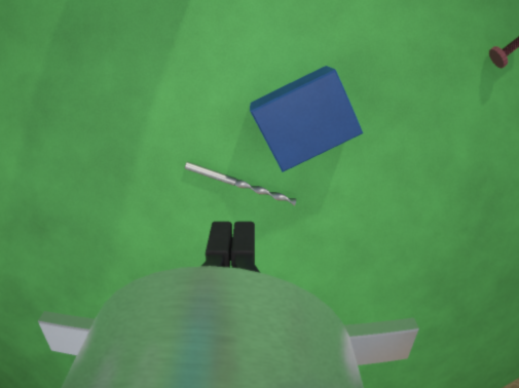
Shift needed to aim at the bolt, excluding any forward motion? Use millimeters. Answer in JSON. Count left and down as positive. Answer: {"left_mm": -161, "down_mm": -90}
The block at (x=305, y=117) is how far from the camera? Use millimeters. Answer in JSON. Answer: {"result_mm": 178}
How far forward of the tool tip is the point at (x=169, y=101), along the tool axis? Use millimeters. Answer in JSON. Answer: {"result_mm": 58}
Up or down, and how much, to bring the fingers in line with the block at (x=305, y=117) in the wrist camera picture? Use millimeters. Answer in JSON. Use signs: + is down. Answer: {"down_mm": -47}
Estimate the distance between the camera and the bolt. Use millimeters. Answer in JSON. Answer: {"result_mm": 174}
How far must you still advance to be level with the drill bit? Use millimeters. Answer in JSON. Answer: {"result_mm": 55}
